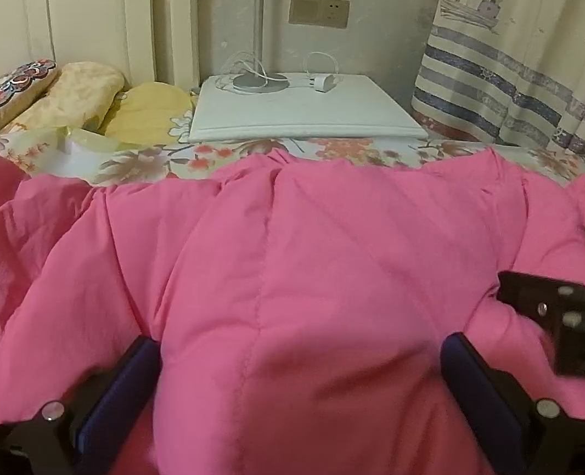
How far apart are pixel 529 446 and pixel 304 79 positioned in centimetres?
97.4

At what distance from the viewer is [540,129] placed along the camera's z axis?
0.549 m

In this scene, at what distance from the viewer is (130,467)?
0.072m

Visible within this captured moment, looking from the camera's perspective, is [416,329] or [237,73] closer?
[416,329]

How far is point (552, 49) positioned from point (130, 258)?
771mm

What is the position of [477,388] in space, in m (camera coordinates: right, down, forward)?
(0.052, 0.042, 0.079)

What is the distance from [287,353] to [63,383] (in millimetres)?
74

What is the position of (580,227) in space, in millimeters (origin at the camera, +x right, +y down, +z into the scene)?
(159, -6, 138)

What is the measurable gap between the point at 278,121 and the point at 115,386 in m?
0.680

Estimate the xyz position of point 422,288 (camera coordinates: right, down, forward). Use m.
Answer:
(0.047, 0.018, 0.115)

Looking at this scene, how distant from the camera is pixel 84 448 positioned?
2.21 inches

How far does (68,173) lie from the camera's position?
27.3cm

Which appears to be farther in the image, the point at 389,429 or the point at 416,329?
the point at 416,329

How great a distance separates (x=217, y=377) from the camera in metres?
0.086

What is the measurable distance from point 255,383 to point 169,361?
1.30 inches

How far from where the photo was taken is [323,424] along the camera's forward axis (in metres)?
0.079

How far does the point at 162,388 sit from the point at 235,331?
3.2 cm

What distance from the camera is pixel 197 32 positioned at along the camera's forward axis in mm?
816

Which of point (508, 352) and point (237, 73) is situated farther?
point (237, 73)

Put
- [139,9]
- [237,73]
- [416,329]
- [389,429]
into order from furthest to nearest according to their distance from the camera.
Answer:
[237,73] → [139,9] → [416,329] → [389,429]

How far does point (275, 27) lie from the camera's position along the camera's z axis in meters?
0.851

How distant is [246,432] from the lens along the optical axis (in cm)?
7.6

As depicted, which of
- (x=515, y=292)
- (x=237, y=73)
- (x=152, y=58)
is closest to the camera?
(x=515, y=292)
